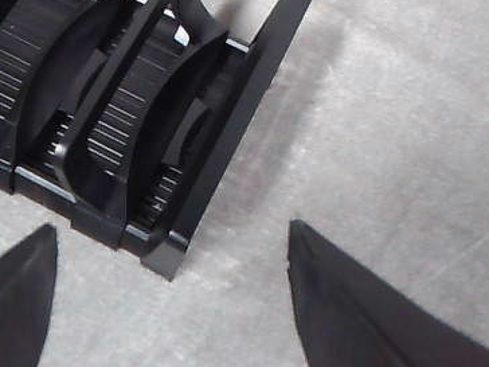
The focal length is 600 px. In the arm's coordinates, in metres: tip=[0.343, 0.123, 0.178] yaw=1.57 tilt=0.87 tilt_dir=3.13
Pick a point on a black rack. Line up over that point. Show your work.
Black rack: pixel (90, 96)
Where the gripper would land: (166, 338)
Offset right in the image ≈ -0.029 m
Offset up in the image ≈ 0.069 m
Image right, in the arm's axes = (cos(yaw), sin(yaw)) = (cos(1.57), sin(1.57)) = (0.001, 1.000)
Image up, in the arm's axes = (-sin(yaw), cos(yaw)) = (-1.000, 0.001)
Move = offset right × image right + offset up × image up = -0.029 × (0.001, 1.000) + 0.069 × (-1.000, 0.001) = (-0.069, -0.029) m
Goal = tip + move = (0.343, 0.123) + (-0.069, -0.029) = (0.274, 0.094) m
Distance to move = √((-0.069)² + (-0.029)²) = 0.075 m
Lined up before moving (within 0.02 m)? 0.075 ≥ 0.02, so no
